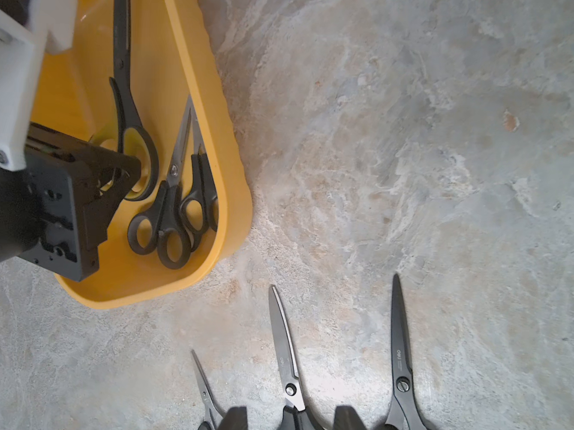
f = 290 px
[request] L/R offset to the yellow box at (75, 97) from the tips?
1) left 0.200 m
2) right 0.200 m
[reply] 1
[request] vertical offset of the yellow box from the tool axis in the gripper's frame?
1) down 0.089 m
2) up 0.089 m
[reply] 2
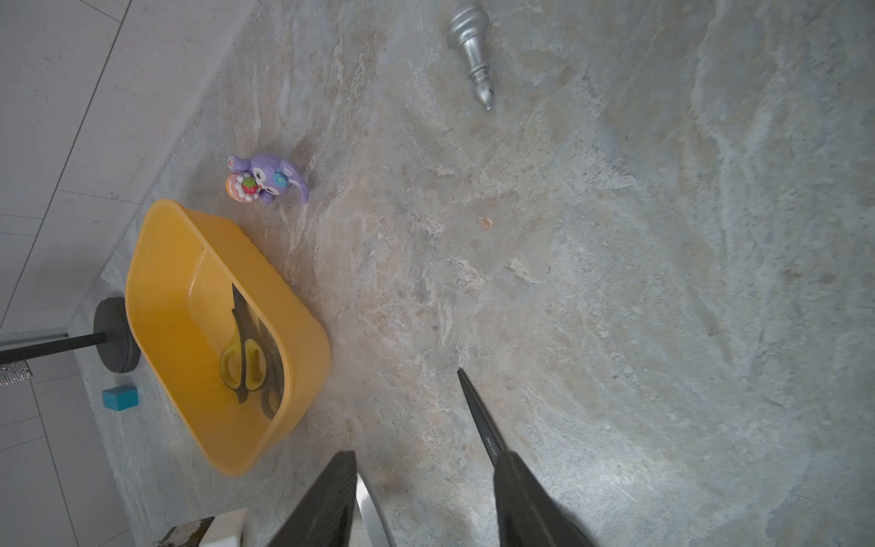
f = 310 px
[request] L/R offset to the yellow box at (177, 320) from the tips?
1) right 0.304 m
2) left 0.304 m
[reply] 2
[request] vertical offset of the purple bunny toy from the tool axis in the gripper's frame?
1) down 0.051 m
2) up 0.051 m
[reply] 2
